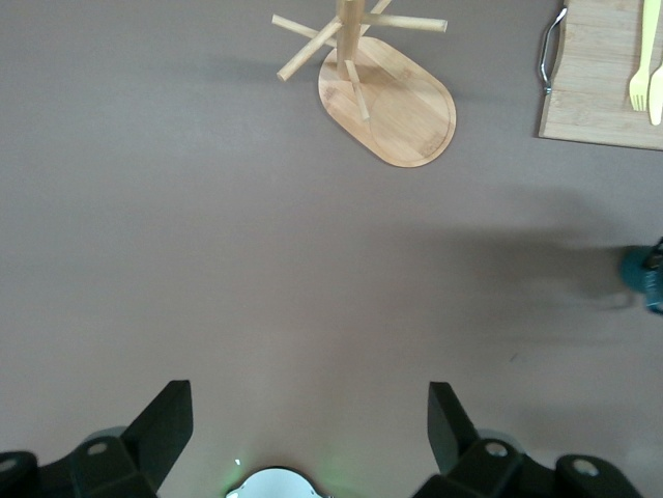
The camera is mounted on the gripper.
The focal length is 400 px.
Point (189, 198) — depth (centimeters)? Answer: 62.7 cm.
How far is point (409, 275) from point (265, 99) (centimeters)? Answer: 35.2 cm.
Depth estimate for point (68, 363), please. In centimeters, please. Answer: 68.3 cm.
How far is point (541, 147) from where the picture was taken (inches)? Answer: 24.0 in.
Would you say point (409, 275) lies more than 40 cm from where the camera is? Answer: Yes.
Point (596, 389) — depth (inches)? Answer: 27.1 in.
